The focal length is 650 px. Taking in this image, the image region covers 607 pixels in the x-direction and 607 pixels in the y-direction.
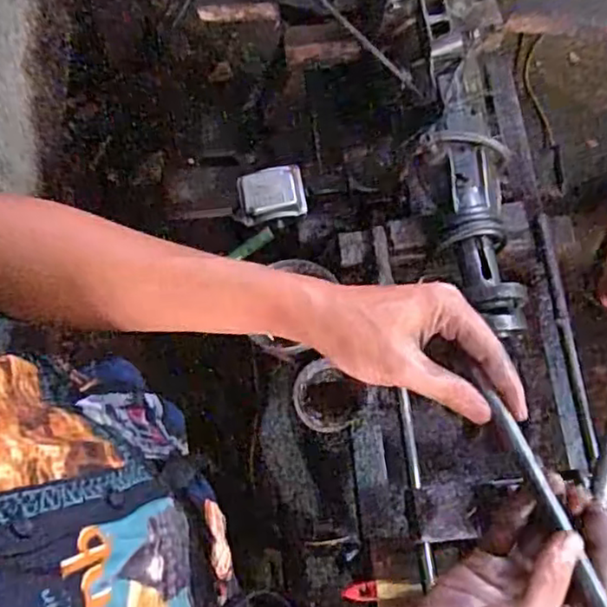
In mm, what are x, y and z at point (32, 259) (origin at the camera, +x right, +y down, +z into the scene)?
(-159, -26, 379)

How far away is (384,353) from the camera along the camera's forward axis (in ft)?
1.236

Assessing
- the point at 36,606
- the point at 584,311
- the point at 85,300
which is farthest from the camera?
the point at 584,311

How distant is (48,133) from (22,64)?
15.6 cm

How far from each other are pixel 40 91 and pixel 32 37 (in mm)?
112

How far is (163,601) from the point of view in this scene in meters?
0.368

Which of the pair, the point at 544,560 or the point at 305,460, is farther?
the point at 305,460

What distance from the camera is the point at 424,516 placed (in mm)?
690

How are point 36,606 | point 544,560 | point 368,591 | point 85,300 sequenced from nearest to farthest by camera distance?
point 36,606, point 544,560, point 85,300, point 368,591

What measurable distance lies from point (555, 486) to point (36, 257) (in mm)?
330

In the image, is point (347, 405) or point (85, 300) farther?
point (347, 405)

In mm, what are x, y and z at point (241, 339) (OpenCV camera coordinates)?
(-76, 44, 799)

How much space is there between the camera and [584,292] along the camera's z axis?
142.7cm

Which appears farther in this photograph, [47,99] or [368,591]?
[47,99]

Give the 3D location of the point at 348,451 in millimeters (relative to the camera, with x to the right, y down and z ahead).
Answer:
(55, 181, 790)

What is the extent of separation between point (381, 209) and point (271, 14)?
0.360 metres

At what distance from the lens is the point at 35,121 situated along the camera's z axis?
1.407m

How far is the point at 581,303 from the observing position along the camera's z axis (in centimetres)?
143.1

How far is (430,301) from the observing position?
386mm

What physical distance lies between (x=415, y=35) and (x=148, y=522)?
2.108ft

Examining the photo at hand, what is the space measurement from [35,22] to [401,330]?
137.4 centimetres

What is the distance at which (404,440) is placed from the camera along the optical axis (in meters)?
0.750

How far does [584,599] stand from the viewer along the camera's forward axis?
364 millimetres
